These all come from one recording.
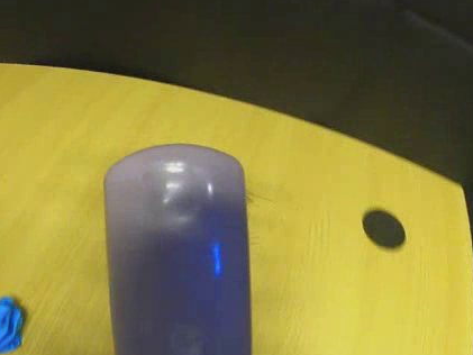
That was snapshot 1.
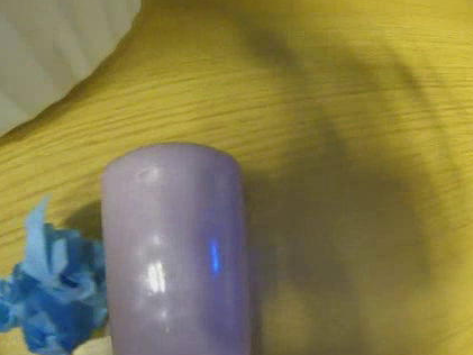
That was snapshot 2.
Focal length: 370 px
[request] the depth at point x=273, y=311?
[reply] Roughly 125 millimetres.
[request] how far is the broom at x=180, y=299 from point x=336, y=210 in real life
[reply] The distance is about 84 millimetres.
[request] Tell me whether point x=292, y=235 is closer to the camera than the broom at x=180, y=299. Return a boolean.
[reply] false
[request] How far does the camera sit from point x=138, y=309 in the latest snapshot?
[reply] Around 75 millimetres.
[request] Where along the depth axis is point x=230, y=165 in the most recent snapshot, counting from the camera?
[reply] Close to 90 millimetres.
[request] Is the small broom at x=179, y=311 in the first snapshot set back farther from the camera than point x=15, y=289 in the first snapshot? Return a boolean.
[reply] false
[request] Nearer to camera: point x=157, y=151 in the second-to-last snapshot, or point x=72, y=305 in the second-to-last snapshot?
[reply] Point x=157, y=151 in the second-to-last snapshot is closer to the camera.
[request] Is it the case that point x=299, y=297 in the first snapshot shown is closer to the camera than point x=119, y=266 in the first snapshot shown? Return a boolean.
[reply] false
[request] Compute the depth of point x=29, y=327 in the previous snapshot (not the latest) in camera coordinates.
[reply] 223 millimetres or so.
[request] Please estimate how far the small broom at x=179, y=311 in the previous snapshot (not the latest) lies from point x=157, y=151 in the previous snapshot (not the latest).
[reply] Straight line: 46 millimetres.
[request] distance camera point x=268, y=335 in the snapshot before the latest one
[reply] About 260 millimetres.
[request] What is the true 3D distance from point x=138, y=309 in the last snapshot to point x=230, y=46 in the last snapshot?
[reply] roughly 134 millimetres
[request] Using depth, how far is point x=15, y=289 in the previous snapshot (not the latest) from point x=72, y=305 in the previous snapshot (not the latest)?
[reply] They're about 54 millimetres apart.
